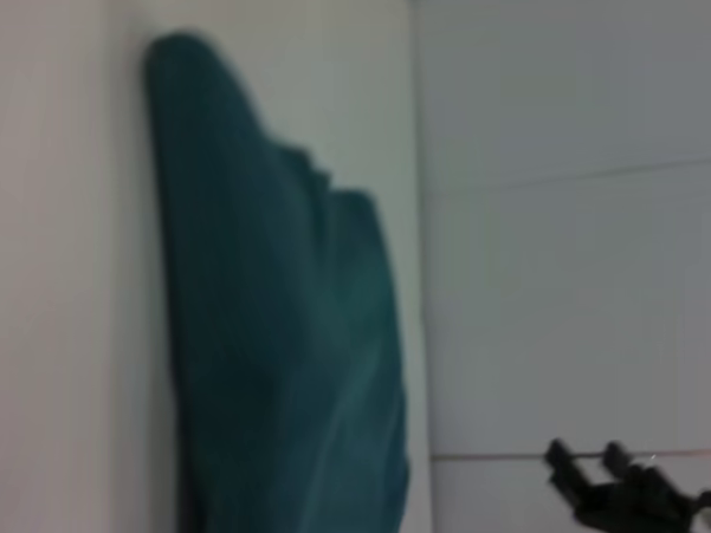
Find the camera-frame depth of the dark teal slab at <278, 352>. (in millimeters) 275
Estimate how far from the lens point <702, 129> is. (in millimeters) 967
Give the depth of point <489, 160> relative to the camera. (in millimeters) 1028
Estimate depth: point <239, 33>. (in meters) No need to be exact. 0.40
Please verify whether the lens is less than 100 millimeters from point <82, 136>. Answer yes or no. no
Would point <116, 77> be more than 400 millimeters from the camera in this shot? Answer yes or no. no
